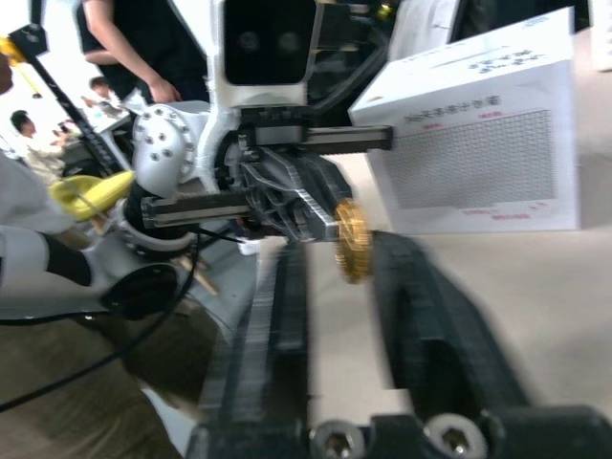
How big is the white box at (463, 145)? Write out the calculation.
Physical size: about 18.1 cm
Edges: (460, 42), (466, 231)
Size in the image = sqrt((466 - 460)^2 + (231 - 42)^2) = 189 px
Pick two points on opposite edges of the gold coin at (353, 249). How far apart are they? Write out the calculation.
Physical size: about 2.2 cm
Edges: (352, 200), (354, 283)
Size in the image = sqrt((354 - 352)^2 + (283 - 200)^2) = 83 px
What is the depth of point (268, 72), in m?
0.174
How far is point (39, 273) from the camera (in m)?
0.292
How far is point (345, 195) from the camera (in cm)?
11.0
